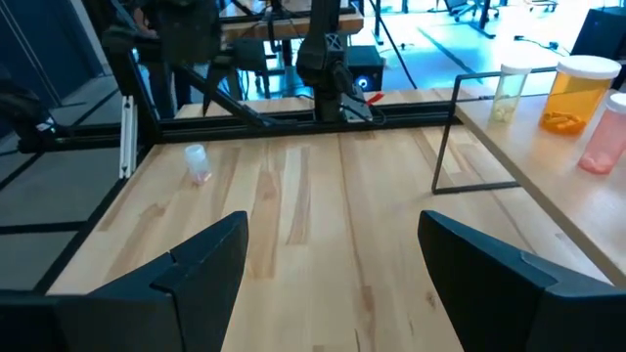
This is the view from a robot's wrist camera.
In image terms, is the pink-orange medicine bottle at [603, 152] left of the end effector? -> No.
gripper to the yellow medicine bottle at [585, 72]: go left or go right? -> Pretty sure it's right.
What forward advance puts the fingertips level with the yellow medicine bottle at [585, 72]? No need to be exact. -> Roughly 19cm.
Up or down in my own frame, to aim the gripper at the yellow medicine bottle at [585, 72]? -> You'd move up.
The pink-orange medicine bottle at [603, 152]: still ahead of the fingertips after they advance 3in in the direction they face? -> Yes.
